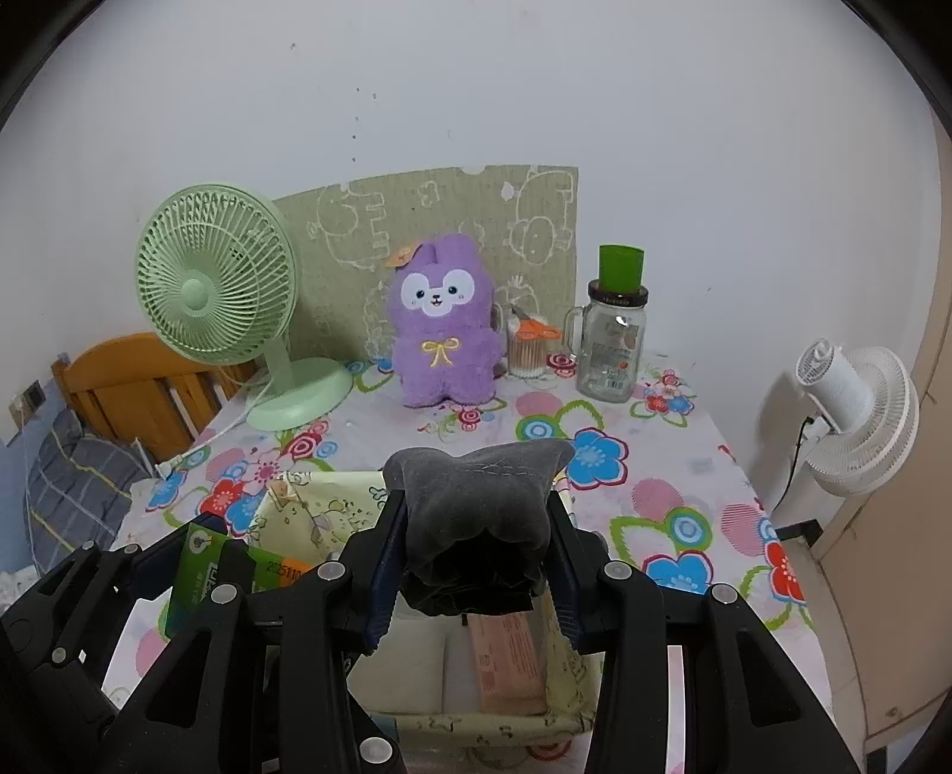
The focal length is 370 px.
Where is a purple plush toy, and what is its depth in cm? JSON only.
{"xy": [447, 350], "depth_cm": 41.9}
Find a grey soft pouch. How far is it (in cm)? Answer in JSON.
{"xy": [477, 517], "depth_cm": 8.9}
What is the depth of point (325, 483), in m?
0.225
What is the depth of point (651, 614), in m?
0.059
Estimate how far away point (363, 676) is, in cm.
18.1
